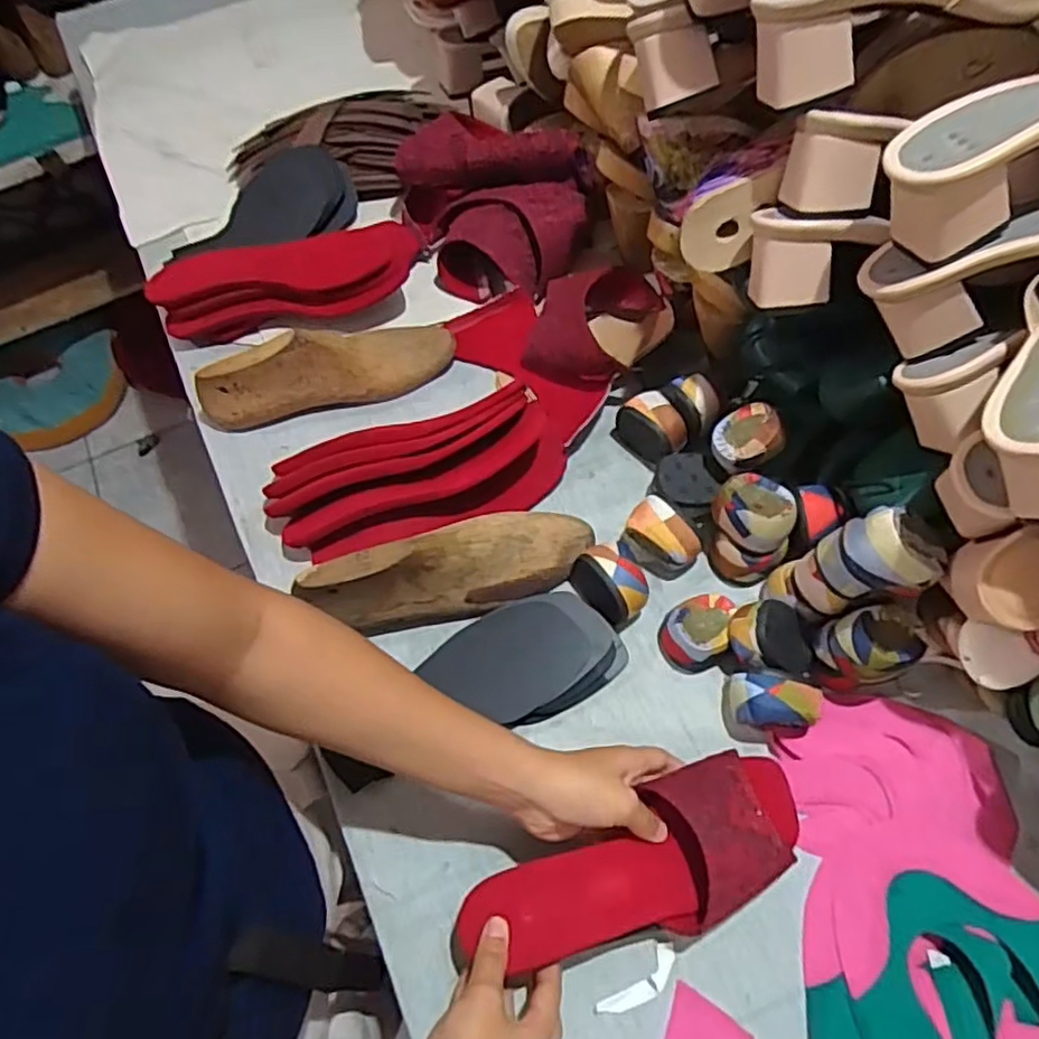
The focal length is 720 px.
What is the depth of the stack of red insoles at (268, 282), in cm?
71.5
